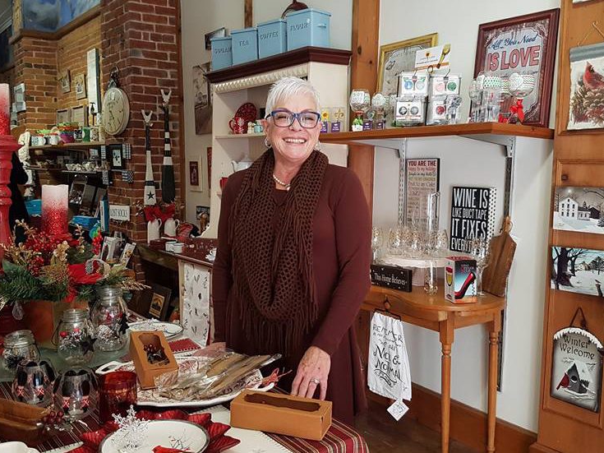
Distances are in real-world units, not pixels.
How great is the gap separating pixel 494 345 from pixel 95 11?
215 inches

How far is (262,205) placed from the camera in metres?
1.92

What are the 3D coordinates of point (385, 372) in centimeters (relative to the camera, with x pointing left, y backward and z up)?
(-40, -289, -70)

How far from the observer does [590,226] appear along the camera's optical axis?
2.43 meters

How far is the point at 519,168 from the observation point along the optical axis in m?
2.76

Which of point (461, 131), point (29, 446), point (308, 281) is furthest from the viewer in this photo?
point (461, 131)

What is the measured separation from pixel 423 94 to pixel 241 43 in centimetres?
163

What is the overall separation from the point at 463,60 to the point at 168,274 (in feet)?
11.4

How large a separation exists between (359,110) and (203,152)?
224 centimetres

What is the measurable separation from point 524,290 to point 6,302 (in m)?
2.16

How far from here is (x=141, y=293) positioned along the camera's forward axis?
17.9 feet

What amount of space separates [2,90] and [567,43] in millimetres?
2139

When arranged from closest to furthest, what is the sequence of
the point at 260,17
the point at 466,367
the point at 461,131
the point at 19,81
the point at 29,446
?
1. the point at 29,446
2. the point at 461,131
3. the point at 466,367
4. the point at 260,17
5. the point at 19,81

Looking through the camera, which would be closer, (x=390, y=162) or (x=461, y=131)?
(x=461, y=131)

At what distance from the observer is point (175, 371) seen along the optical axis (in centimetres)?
149

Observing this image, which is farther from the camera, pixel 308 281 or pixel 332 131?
pixel 332 131

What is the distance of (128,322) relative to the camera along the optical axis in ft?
7.04

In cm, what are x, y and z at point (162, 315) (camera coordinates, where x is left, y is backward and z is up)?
(116, -500, -74)

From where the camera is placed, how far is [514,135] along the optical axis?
2.46 meters

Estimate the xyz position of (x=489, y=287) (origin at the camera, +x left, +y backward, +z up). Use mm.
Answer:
(-875, -2800, -284)

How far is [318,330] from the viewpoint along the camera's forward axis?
1.85m

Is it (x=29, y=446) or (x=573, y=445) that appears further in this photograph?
(x=573, y=445)

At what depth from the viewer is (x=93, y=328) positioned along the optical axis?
1.74 meters
